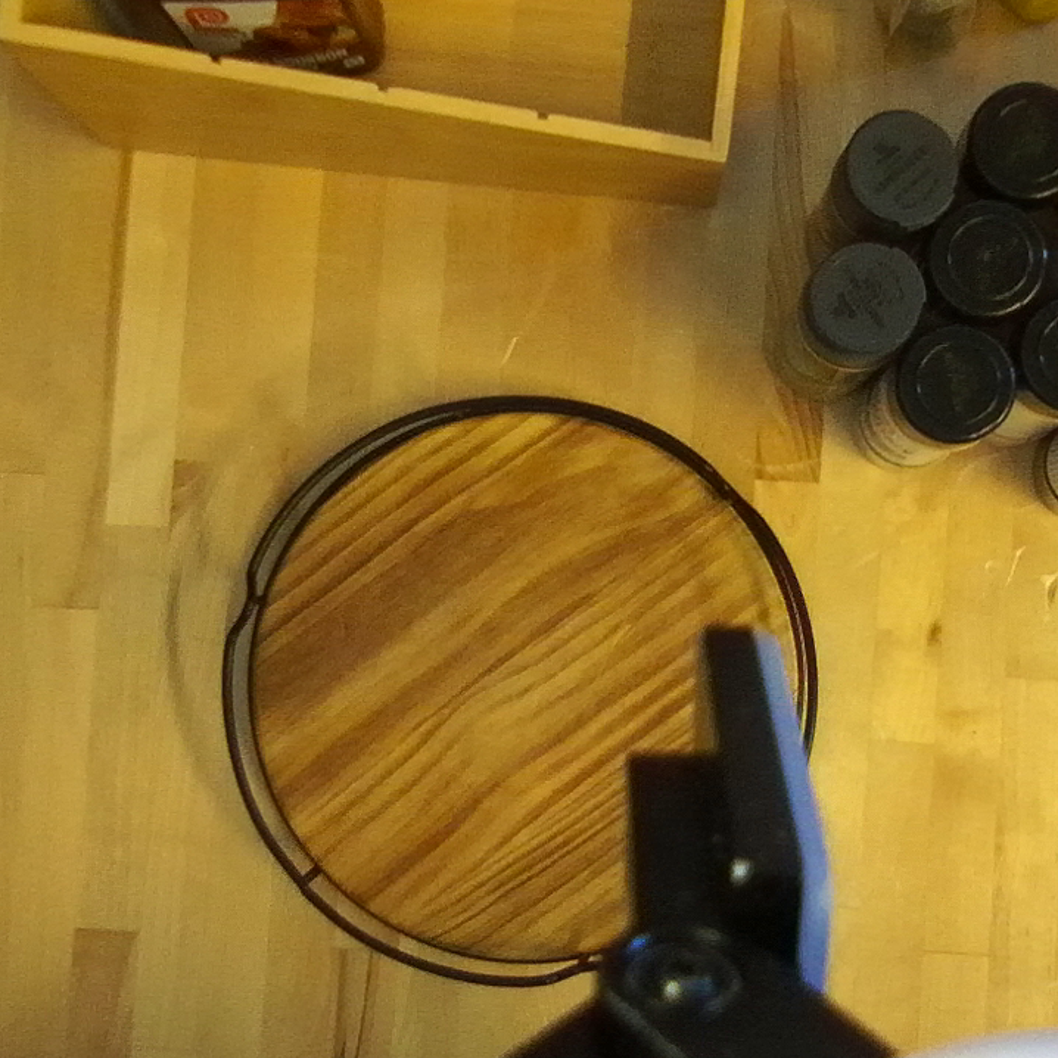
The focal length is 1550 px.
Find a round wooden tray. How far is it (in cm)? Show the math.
Position in the image: (497, 568)
Opposite edges: (298, 882), (697, 458)
Size in pixels = √((697 - 298)² + (882 - 458)²) = 582 px
Actual size ≈ 24.4 cm
Depth = focal length · actual size / size in pixels = 1550 · 24.4 / 582 = 65.0 cm
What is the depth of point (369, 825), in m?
0.647
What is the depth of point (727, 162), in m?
0.676
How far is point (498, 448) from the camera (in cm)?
65.0
